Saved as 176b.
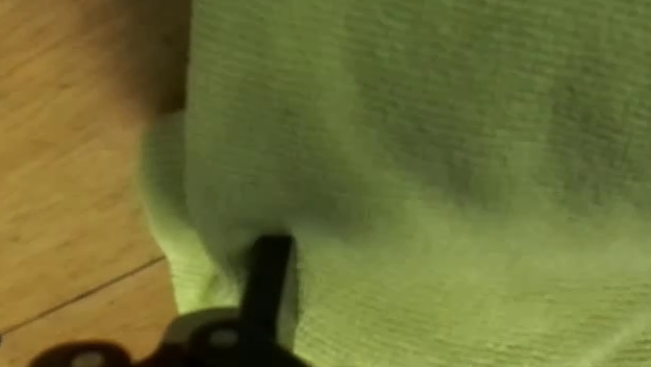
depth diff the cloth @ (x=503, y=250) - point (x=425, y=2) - 2.1 cm
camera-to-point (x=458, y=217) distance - 14.6 cm
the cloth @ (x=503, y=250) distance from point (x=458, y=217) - 1.3 cm
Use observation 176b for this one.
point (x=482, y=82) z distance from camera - 13.5 cm
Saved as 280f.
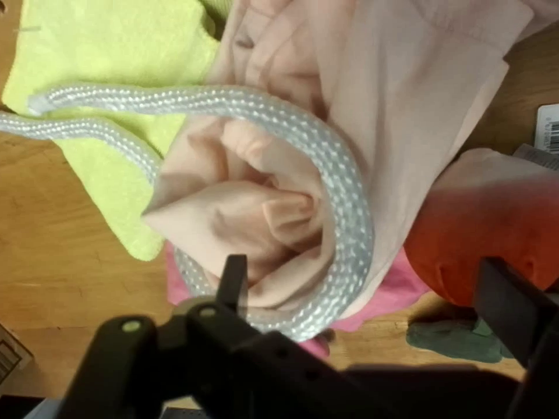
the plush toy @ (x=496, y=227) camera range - 18.8 cm
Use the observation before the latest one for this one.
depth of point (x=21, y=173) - 17.5 cm
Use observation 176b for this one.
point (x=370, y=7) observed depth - 13.3 cm
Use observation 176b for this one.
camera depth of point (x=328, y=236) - 15.5 cm
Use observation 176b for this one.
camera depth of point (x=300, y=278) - 16.4 cm
